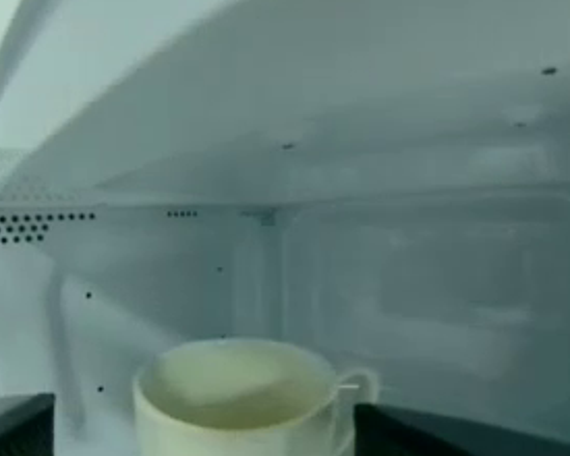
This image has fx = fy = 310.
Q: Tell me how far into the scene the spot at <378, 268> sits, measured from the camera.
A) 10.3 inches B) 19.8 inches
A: A)
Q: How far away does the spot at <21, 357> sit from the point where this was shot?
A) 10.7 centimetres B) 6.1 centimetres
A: A)
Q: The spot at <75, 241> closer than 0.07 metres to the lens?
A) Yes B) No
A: B)
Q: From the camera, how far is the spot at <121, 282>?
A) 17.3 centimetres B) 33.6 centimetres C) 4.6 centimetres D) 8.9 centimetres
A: A)
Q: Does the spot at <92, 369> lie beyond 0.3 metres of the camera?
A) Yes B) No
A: B)
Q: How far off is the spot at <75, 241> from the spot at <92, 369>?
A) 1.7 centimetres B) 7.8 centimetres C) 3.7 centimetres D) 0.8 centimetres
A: B)
